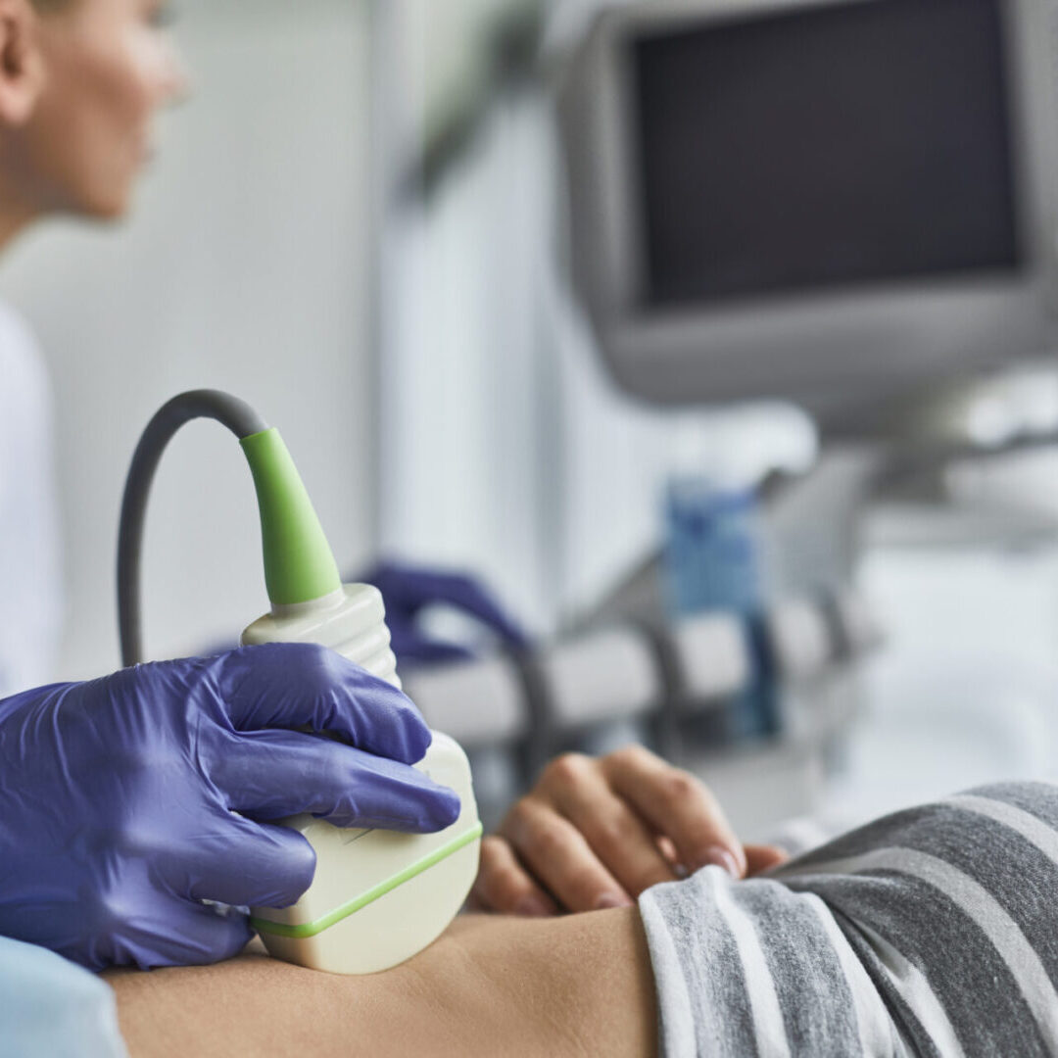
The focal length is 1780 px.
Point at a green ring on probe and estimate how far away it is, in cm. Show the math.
Position in the image: (370, 893)
Edge pixels: (259, 931), (483, 832)
Span in the image = √((483 − 259)² + (931 − 832)²) = 245 px
True span ≈ 6.3 cm
Distance from the camera = focal length × true span / span in the image = 1780 × 6.3 / 245 = 45.8 cm
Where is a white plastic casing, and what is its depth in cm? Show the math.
Position in the image: (369, 864)
Edge pixels: (351, 585), (382, 969)
Span in the image = √((382 − 351)² + (969 − 585)²) = 385 px
True span ≈ 10.0 cm
Distance from the camera = focal length × true span / span in the image = 1780 × 10.0 / 385 = 46.2 cm
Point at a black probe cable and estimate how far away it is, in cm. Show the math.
Position in the image: (141, 493)
Edge pixels: (121, 662), (204, 389)
Span in the image = √((204 − 121)² + (662 − 389)²) = 285 px
True span ≈ 7.9 cm
Distance from the camera = focal length × true span / span in the image = 1780 × 7.9 / 285 = 49.3 cm
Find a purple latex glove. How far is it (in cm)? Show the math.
Position in the image: (435, 594)
Edge pixels: (355, 579), (524, 636)
Span in the image = √((524 − 355)² + (636 − 579)²) = 178 px
True span ≈ 10.0 cm
Distance from the camera = focal length × true span / span in the image = 1780 × 10.0 / 178 = 100.0 cm
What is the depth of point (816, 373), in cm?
99.9
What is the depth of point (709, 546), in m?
0.93
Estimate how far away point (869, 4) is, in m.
0.98
